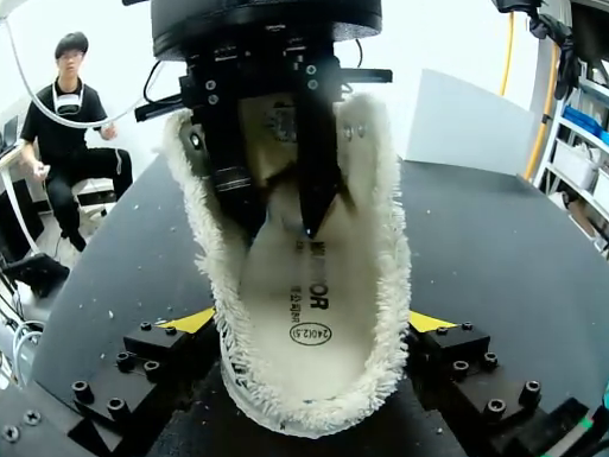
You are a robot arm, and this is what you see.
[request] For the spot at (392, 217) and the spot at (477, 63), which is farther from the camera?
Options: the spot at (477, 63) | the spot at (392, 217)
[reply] the spot at (477, 63)
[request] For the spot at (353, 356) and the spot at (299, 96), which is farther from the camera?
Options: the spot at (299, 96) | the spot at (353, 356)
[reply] the spot at (299, 96)
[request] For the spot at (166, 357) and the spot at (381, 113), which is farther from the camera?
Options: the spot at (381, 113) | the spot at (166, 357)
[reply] the spot at (381, 113)
